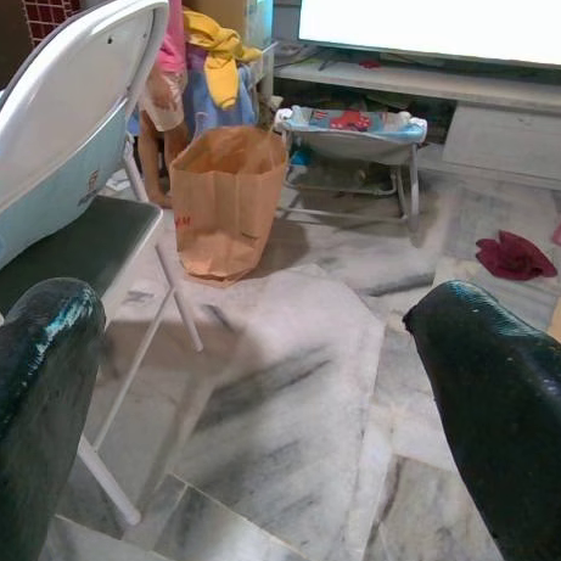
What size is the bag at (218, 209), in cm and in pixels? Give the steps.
Physical size ≈ 41.6 cm
Endpoints: (202, 279), (238, 125)
Size in the image = √((238 − 202)² + (279 − 125)²) = 158 px
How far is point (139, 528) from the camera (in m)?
0.85
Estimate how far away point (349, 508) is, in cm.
87.0
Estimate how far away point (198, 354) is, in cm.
114.6
